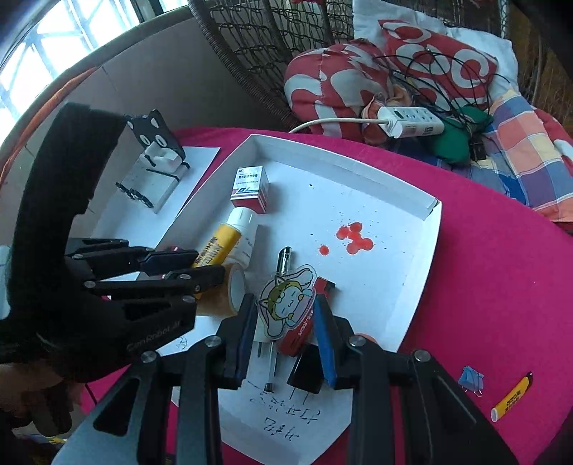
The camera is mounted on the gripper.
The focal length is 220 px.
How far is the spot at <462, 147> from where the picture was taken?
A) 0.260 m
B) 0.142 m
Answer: A
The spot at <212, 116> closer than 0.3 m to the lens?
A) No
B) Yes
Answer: A
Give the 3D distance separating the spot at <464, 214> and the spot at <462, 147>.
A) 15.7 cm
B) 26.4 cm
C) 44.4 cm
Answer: A
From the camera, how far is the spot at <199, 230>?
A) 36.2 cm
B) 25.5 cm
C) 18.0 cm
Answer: B
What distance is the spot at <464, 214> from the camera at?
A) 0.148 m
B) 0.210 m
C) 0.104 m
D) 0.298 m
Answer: B
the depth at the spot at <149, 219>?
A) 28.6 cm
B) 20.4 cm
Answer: A
